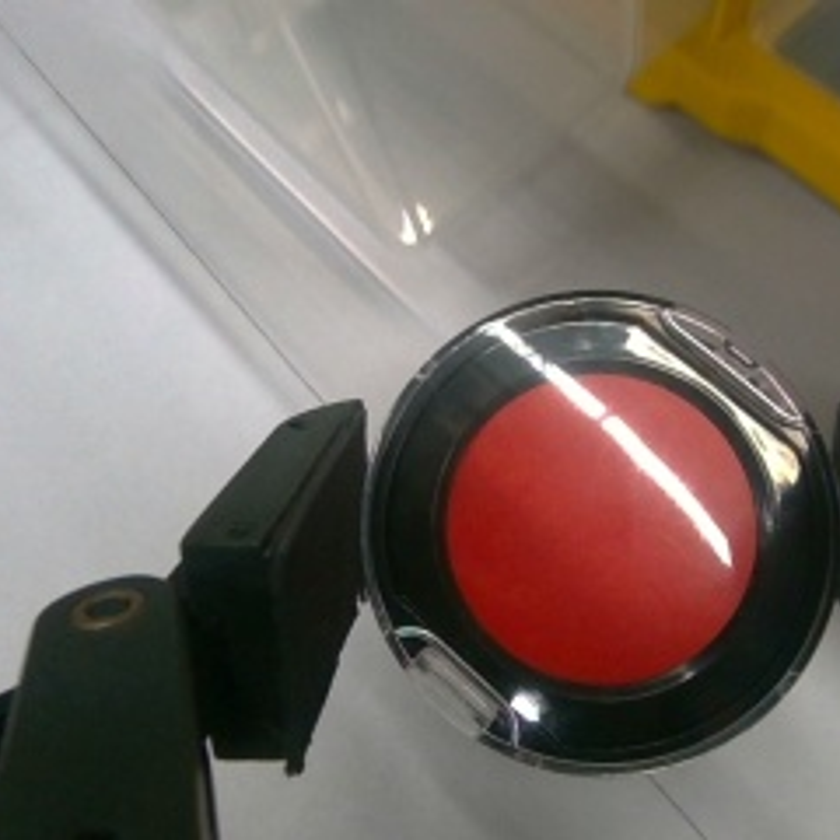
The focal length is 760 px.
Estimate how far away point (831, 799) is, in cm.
14.5
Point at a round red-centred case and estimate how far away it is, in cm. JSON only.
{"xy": [603, 502], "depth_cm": 8.3}
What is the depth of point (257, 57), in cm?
22.3
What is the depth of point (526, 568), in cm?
8.1
